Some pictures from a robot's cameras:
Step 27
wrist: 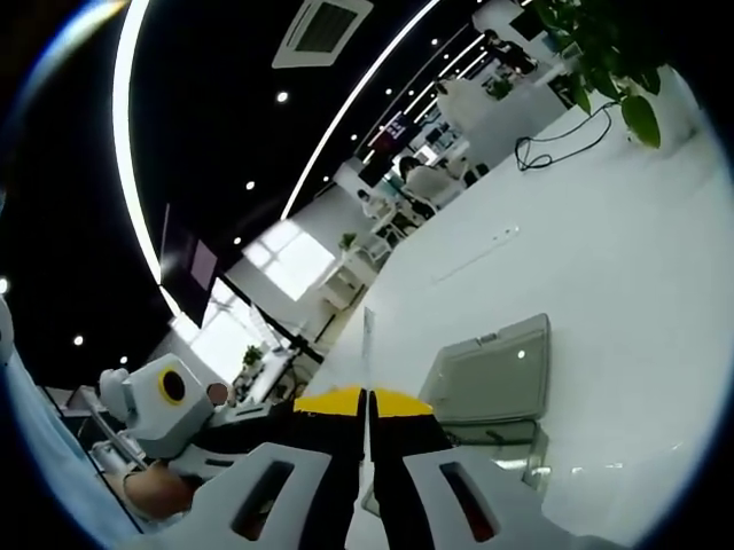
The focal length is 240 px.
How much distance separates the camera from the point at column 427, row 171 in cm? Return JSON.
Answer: {"answer_cm": 179.8}
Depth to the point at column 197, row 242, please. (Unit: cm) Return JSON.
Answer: {"answer_cm": 71.3}
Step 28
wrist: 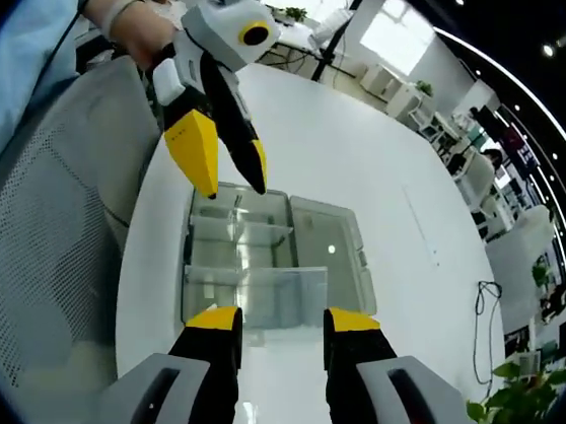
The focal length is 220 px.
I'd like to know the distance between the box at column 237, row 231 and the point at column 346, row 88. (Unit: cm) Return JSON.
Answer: {"answer_cm": 387.6}
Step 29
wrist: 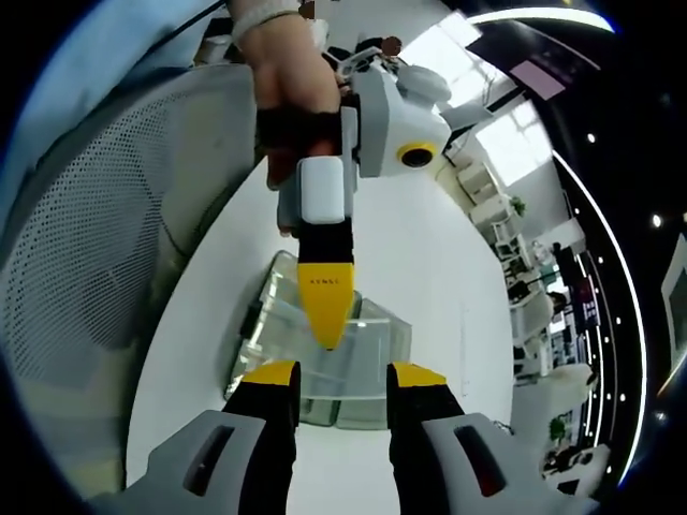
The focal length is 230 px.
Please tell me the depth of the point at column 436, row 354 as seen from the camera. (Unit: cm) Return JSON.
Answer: {"answer_cm": 40.0}
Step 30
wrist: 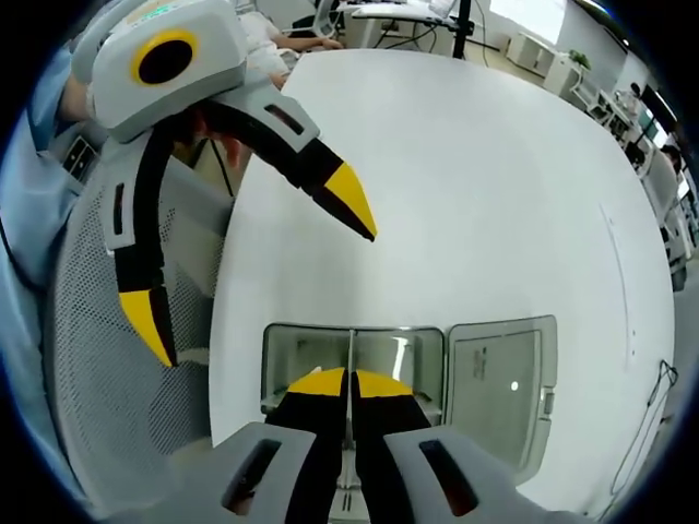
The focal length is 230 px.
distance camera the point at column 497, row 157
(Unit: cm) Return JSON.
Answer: {"answer_cm": 23.3}
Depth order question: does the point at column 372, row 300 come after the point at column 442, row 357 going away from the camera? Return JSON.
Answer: {"answer": true}
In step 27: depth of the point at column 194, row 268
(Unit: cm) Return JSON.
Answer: {"answer_cm": 79.7}
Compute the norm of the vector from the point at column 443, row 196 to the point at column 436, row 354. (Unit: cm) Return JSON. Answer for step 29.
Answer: {"answer_cm": 59.0}
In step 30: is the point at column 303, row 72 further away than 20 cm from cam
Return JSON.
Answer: {"answer": true}
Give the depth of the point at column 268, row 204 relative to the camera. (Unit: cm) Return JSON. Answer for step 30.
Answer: {"answer_cm": 22.5}
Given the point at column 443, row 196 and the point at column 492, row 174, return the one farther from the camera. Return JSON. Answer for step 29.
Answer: {"answer": "point at column 492, row 174"}
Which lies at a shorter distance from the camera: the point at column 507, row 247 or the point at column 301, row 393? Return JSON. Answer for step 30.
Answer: {"answer": "point at column 301, row 393"}
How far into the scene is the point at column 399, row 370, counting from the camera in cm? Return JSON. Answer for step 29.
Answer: {"answer_cm": 9.7}
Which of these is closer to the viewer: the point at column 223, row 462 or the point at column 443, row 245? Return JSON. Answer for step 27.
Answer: {"answer": "point at column 223, row 462"}
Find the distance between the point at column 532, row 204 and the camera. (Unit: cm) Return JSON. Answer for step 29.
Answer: {"answer_cm": 385.7}
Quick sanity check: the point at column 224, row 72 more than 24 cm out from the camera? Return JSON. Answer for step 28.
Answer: {"answer": false}
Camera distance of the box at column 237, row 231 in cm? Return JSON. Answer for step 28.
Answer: {"answer_cm": 24.4}
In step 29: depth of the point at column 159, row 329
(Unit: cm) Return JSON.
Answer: {"answer_cm": 15.9}
